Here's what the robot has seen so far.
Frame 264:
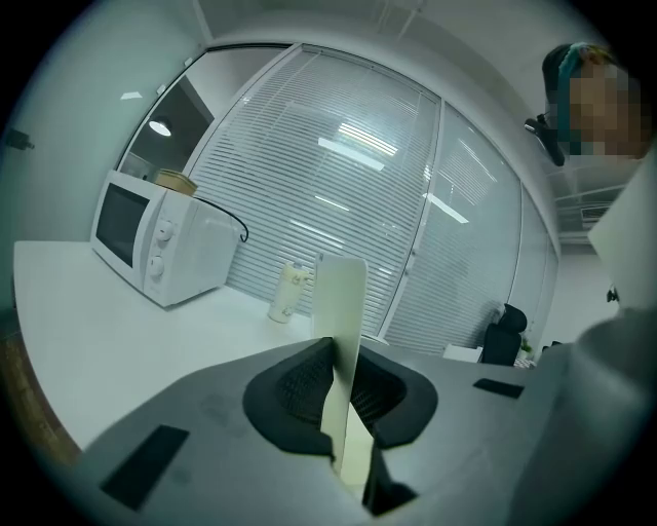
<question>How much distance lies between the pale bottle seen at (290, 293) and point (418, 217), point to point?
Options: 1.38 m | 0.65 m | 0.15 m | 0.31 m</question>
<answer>0.65 m</answer>
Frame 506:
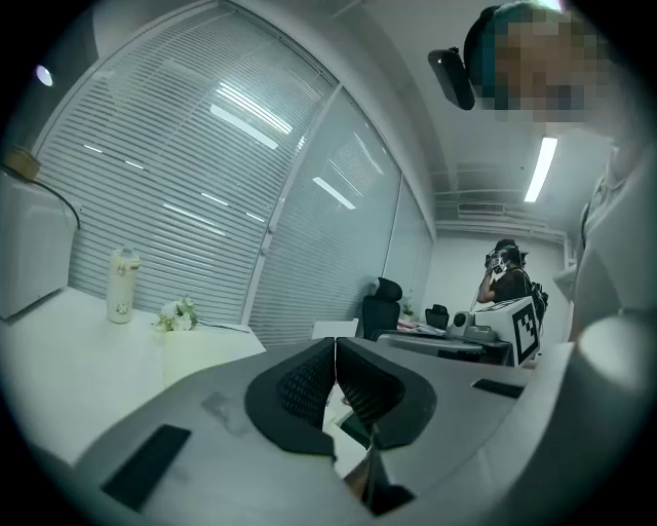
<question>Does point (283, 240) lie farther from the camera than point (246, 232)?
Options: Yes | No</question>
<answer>Yes</answer>
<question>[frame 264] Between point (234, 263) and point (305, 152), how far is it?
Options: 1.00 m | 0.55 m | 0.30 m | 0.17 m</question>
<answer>0.55 m</answer>
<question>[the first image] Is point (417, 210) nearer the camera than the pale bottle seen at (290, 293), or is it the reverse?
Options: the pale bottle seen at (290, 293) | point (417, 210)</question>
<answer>the pale bottle seen at (290, 293)</answer>
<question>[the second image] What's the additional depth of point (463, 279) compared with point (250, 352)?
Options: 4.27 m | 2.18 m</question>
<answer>2.18 m</answer>
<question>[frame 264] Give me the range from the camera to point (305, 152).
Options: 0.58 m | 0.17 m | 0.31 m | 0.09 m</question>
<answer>0.58 m</answer>
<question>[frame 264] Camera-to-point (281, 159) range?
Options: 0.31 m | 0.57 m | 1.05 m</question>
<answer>0.57 m</answer>
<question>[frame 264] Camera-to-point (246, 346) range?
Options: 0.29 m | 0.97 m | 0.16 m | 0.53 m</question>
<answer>0.29 m</answer>
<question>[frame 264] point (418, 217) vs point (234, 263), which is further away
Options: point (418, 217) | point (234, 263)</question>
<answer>point (418, 217)</answer>
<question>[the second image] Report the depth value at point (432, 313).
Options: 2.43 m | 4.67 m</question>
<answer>2.43 m</answer>
